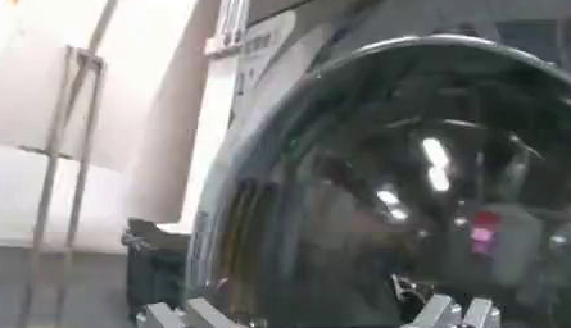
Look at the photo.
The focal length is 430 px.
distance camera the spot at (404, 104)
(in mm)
It's 389 mm away.
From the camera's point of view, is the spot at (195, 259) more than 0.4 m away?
Yes
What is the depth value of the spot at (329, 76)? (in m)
I'd say 0.416 m.
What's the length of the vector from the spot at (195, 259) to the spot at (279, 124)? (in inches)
About 7.9 in apart.
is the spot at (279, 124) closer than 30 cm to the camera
No
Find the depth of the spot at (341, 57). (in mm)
404 mm from the camera.
